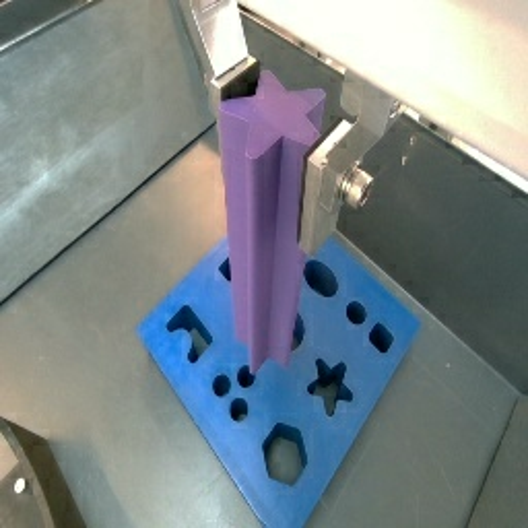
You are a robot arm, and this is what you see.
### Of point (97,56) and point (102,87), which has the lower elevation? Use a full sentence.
The one that's lower is point (102,87).

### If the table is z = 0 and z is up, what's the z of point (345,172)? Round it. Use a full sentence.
Point (345,172) is 0.30 m above the table.

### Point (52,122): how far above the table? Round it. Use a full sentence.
Measured up from the table, point (52,122) is at 0.10 m.

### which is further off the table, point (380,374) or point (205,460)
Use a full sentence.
The one that's higher is point (380,374).

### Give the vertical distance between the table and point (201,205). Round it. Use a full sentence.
Point (201,205) is 0.00 m above the table.

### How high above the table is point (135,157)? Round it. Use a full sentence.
Measured up from the table, point (135,157) is at 0.03 m.

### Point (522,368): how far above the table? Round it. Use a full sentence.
Relative to the table, the height of point (522,368) is 0.02 m.

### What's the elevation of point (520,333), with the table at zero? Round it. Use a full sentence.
Measured up from the table, point (520,333) is at 0.05 m.

